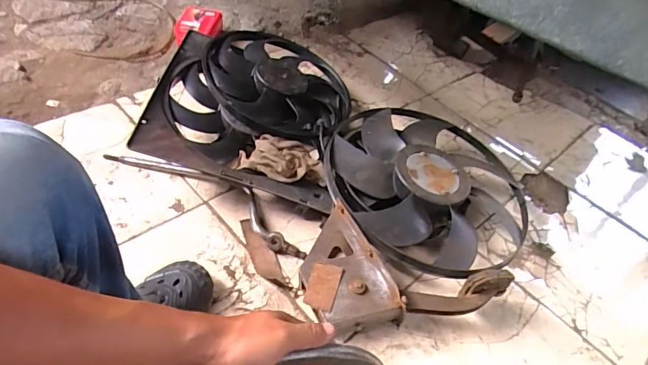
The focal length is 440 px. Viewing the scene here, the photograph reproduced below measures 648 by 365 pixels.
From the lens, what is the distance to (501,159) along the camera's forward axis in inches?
44.48

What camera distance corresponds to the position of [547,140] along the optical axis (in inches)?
46.72

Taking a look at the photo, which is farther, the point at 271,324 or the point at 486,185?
the point at 486,185

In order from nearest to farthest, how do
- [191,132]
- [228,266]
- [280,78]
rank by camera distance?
[228,266] < [191,132] < [280,78]

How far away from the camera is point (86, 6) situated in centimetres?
116.5

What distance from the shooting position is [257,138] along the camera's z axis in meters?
0.928

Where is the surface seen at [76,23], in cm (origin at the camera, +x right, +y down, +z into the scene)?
(-62.5, -40.4, 110.8)

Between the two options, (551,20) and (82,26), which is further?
(82,26)

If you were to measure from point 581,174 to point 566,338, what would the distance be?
48.4 centimetres

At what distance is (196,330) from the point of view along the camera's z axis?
14.14 inches

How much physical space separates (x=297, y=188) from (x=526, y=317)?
1.678ft

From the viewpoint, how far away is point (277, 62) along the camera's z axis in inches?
41.22

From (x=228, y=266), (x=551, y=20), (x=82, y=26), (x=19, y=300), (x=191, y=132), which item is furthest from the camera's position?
(x=82, y=26)

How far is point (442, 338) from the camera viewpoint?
79.3cm

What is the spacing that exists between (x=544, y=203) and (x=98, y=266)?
988mm

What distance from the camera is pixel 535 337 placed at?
0.816m

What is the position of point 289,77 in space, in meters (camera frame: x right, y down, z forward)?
(-0.082, -0.247, 1.031)

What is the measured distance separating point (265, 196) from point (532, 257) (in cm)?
58.8

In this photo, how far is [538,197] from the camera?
3.522 feet

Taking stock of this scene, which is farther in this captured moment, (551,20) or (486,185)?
(486,185)

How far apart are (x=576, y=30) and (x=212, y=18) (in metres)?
0.900

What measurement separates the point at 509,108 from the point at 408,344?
799 mm

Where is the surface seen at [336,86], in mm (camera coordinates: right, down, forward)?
(30, -237, 1079)
